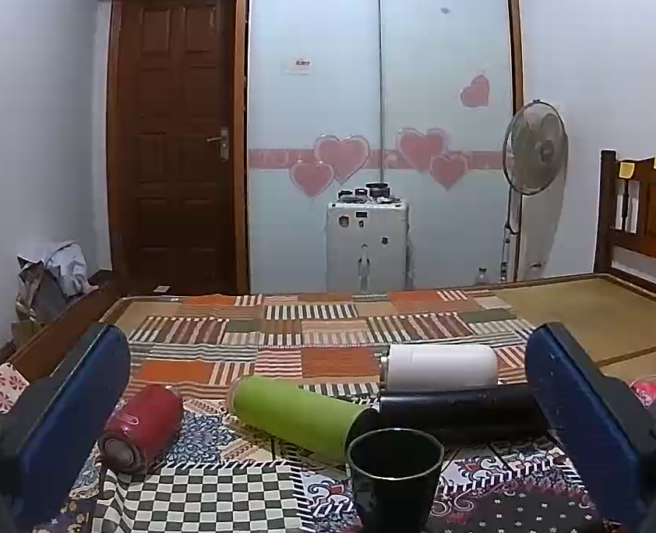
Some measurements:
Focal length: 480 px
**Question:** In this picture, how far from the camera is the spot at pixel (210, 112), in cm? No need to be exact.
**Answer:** 282 centimeters

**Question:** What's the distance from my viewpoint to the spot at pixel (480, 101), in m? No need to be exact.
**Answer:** 2.38 meters

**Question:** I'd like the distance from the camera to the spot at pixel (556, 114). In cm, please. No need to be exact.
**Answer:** 192 centimeters

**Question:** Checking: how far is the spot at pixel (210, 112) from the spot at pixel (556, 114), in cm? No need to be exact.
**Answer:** 202 centimeters

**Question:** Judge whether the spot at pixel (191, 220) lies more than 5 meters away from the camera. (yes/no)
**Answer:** no

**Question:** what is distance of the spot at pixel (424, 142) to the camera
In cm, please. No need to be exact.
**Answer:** 240 centimeters

